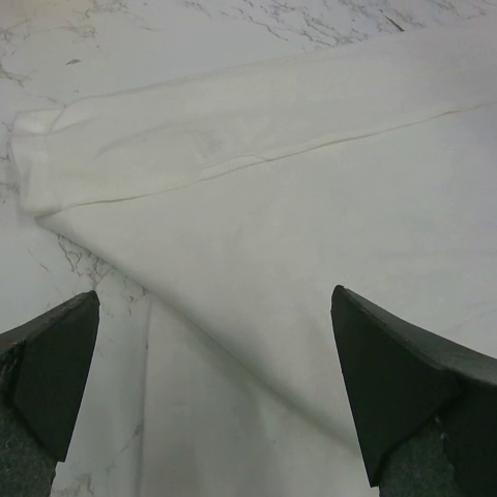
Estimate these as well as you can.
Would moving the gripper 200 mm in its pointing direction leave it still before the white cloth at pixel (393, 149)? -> no
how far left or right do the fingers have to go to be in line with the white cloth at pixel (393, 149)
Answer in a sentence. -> The left/right displacement of the white cloth at pixel (393, 149) relative to the tool tip is 0.129 m to the right.
